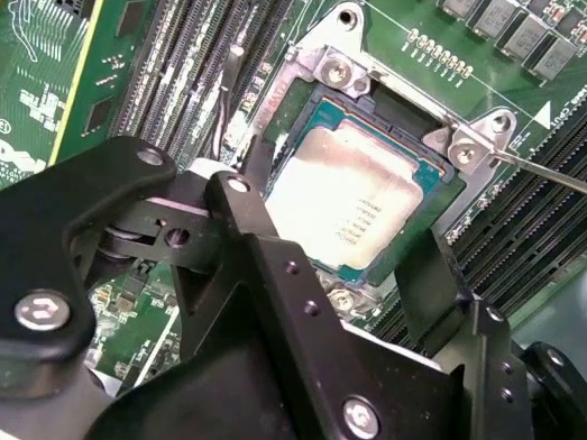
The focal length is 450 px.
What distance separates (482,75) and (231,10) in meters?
0.07

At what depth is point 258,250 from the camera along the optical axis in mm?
86

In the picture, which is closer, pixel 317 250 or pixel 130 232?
pixel 130 232

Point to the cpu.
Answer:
(341,196)

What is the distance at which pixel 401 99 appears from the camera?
0.444ft

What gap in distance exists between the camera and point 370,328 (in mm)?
182

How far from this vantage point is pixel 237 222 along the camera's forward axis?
0.319 ft

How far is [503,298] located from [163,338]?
0.14 m

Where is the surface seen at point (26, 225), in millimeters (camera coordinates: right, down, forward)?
(-42, 1, 71)

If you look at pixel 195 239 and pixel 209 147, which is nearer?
pixel 195 239

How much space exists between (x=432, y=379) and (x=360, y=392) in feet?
0.09

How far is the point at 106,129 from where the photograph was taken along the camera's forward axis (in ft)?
0.47

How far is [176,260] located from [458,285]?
0.252 feet

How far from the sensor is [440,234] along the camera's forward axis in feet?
0.50

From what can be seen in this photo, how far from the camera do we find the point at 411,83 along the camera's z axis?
0.13 meters

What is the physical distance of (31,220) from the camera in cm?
7.3

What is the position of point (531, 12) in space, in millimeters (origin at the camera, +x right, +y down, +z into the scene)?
(65, -57, 119)

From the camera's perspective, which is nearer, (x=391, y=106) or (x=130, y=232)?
(x=130, y=232)

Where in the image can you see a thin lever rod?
(583,185)
